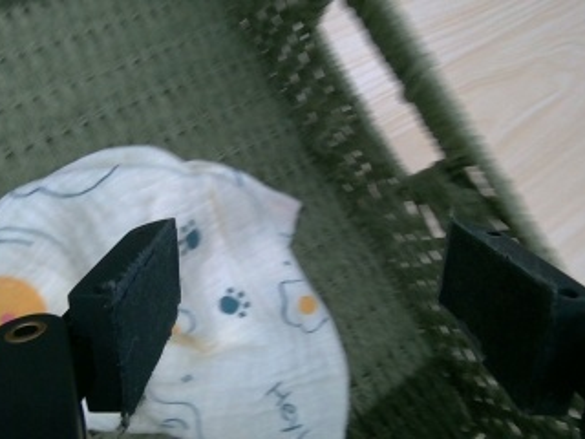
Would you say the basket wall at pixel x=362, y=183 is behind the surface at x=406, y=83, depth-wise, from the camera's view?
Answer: yep
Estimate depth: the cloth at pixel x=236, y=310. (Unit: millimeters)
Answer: 200 mm
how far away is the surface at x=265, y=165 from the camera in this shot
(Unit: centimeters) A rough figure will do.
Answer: 24 cm
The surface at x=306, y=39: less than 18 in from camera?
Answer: yep
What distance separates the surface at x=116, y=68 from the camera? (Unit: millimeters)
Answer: 229 mm
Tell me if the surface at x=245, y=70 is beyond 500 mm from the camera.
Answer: nope
